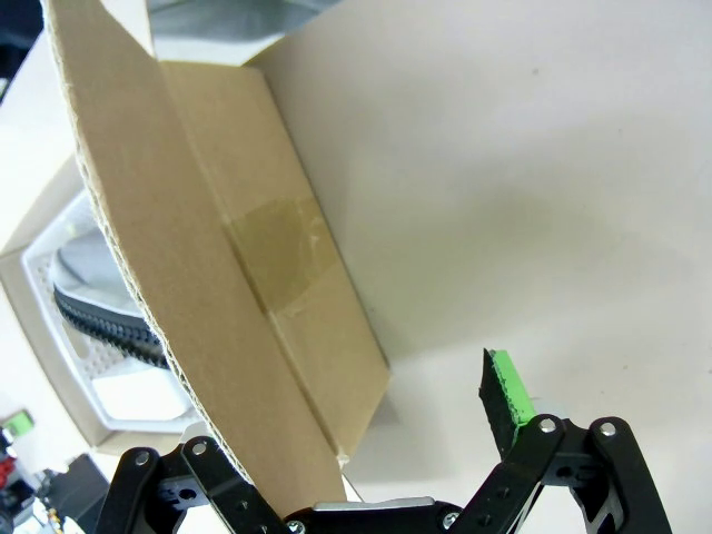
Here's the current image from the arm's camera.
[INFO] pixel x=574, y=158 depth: 219 mm
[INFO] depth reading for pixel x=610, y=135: 205 mm
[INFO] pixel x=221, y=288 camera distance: 162 mm
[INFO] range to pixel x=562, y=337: 260 mm
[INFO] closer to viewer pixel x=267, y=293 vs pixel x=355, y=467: pixel x=267, y=293
